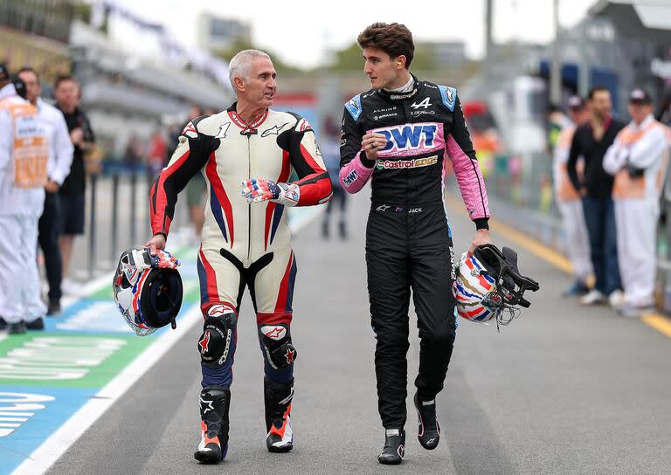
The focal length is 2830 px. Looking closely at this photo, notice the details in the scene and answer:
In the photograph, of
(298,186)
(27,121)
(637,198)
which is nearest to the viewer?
(298,186)

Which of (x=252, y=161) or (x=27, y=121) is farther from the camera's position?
(x=27, y=121)

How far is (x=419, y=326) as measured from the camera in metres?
12.6

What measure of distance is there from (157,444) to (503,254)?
1.97 m

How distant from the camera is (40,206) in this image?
67.8 ft

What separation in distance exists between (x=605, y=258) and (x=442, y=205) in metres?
13.1

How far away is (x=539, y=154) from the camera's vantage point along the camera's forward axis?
44.1 metres

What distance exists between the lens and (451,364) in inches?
745

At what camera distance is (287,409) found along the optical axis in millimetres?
13297

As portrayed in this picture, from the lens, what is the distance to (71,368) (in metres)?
17.9

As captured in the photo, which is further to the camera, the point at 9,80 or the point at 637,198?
the point at 637,198

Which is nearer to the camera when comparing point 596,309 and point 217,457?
point 217,457

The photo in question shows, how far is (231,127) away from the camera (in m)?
12.8

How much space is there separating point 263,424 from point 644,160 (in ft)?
32.9

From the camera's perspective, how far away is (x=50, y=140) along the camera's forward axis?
71.1 feet

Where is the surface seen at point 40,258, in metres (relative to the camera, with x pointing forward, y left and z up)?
(31.19, 3.25, -0.24)

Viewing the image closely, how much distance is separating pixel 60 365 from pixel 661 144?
7.59 metres

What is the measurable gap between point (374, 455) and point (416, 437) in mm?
1009

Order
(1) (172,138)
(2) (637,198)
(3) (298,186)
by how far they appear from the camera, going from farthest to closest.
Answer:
(1) (172,138) → (2) (637,198) → (3) (298,186)

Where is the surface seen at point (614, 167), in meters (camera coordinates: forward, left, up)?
(24.44, -2.41, 0.61)

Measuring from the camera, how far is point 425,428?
42.5ft

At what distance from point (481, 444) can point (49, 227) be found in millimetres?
9571

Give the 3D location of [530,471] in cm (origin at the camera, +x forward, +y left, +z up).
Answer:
(1236, -85, -102)
